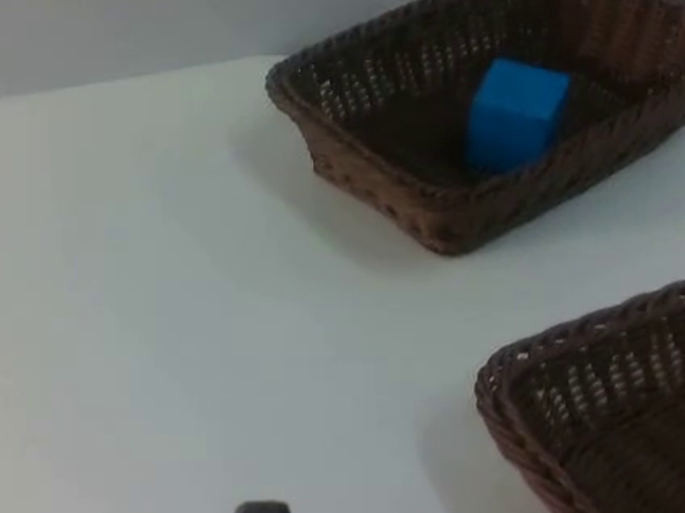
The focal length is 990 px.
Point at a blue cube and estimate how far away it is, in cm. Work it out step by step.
Location: (519, 115)
Endpoints: (469, 109), (555, 130)
Size in pixels = sqrt((555 - 469)^2 + (130 - 109)^2) = 89 px
Actual size ≈ 5.4 cm
Distance from the camera = focal length * actual size / size in pixels = 990 * 5.4 / 89 = 60.1 cm
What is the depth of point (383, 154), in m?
0.668
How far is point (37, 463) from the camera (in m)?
0.512
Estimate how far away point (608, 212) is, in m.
0.640
